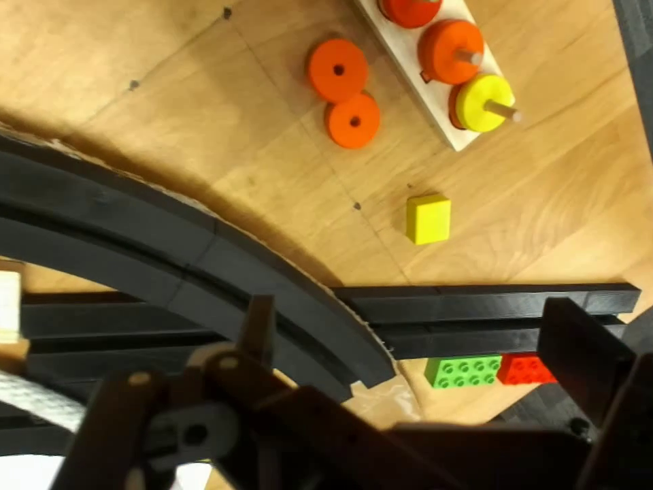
Let me check the distance from the wooden platform at column 439, row 102 to the yellow block at column 429, row 219.
Best guess: 8.5 centimeters.
Tell me the width of the yellow block in the real world.
Roughly 3.4 centimeters.
